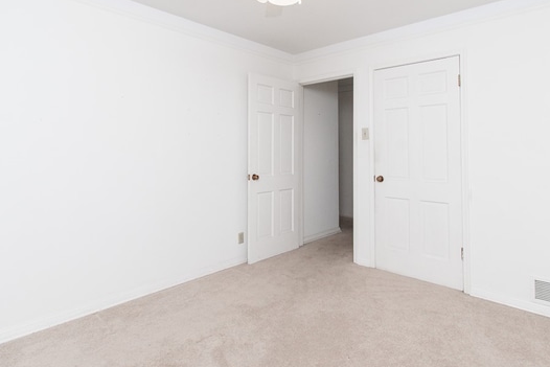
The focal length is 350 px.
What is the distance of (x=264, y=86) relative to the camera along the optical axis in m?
3.83

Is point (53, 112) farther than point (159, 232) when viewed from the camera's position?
No

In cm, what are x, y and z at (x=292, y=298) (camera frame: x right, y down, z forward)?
(14, 95, 282)

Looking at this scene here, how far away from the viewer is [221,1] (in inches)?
111

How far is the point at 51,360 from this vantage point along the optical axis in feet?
6.64

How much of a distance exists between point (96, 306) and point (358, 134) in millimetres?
2827

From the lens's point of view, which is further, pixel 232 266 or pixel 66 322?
pixel 232 266

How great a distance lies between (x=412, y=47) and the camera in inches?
127

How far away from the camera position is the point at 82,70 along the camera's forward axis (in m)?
2.59

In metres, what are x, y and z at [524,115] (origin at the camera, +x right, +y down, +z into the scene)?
(1.87, -0.51, 2.58)

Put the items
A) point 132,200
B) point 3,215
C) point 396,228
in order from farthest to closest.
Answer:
1. point 396,228
2. point 132,200
3. point 3,215

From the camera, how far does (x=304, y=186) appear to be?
179 inches

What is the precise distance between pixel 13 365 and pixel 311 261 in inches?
103

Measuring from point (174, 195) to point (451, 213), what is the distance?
97.4 inches

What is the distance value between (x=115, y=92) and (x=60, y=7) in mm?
624

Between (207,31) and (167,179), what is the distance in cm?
145

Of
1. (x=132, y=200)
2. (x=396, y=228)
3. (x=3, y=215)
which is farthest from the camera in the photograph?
(x=396, y=228)

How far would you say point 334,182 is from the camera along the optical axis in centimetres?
504

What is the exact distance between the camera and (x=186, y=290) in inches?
120

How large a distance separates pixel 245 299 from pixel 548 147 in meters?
2.56

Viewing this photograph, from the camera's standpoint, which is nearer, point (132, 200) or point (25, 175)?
point (25, 175)

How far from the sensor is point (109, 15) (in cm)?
272

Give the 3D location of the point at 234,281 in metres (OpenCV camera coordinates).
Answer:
(-0.37, 0.92, 3.22)
